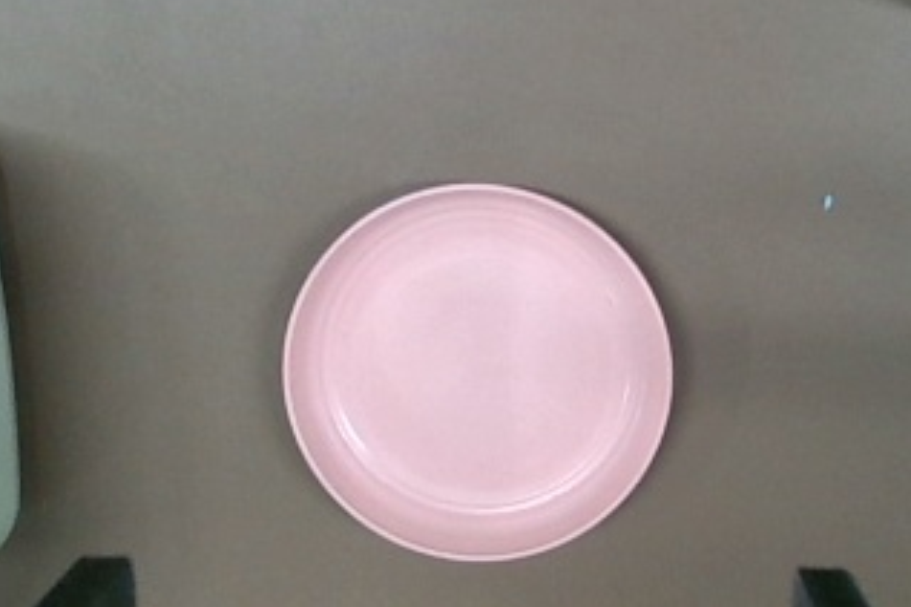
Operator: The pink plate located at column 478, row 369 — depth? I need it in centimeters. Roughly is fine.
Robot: Around 59 centimeters.
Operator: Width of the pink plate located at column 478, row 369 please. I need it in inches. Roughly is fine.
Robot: Approximately 8 inches.
